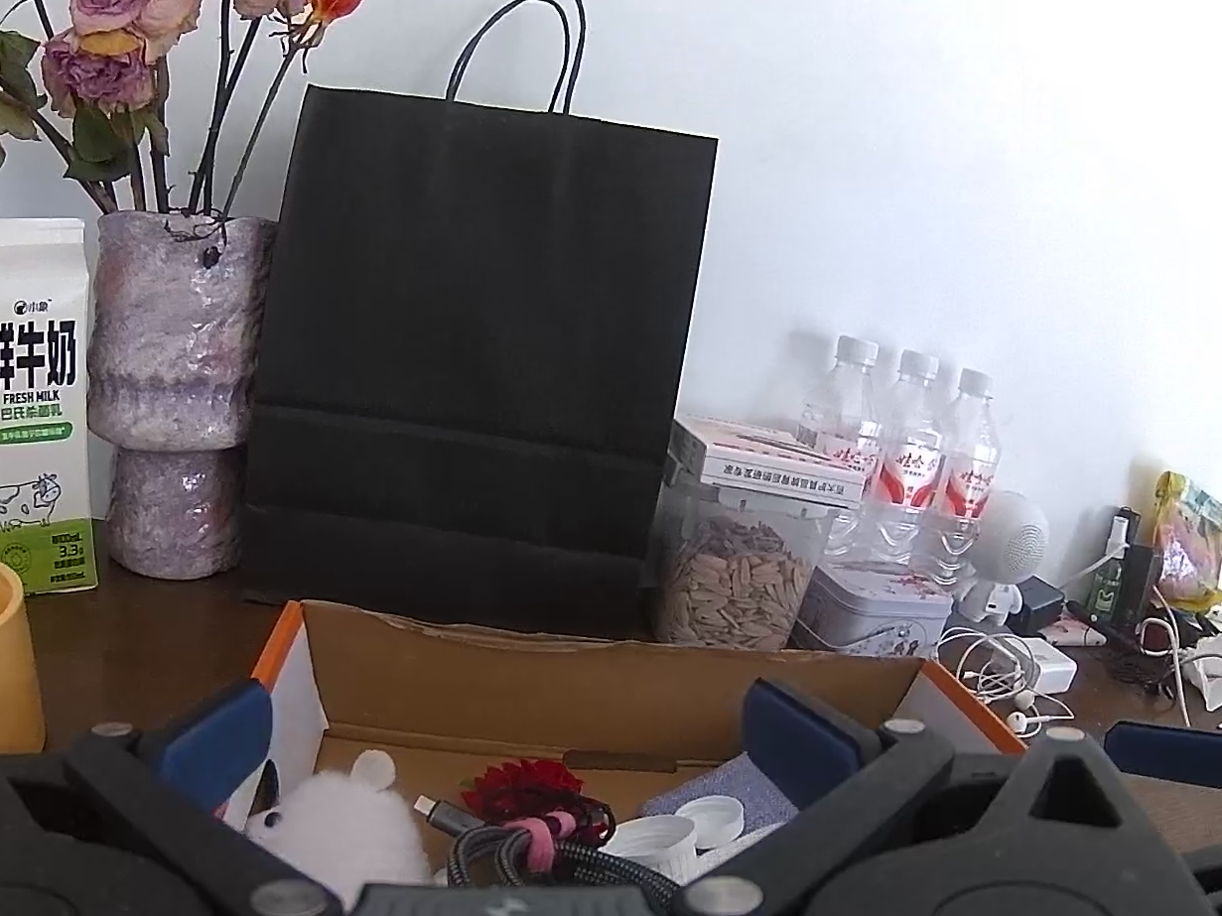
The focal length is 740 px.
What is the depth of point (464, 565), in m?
0.465
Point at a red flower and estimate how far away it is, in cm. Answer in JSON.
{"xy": [529, 786], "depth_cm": 26.9}
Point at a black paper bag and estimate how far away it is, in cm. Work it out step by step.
Pixel: (475, 354)
Edges: (271, 269), (685, 336)
Size in the image = √((685 − 271)² + (336 − 269)²) = 419 px
Actual size ≈ 25.0 cm
Distance from the camera = focal length × actual size / size in the image = 740 × 25.0 / 419 = 44.2 cm
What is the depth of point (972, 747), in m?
0.295
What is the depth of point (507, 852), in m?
0.227
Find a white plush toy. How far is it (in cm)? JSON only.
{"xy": [336, 821], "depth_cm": 20.7}
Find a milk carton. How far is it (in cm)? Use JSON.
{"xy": [38, 404], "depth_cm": 37.4}
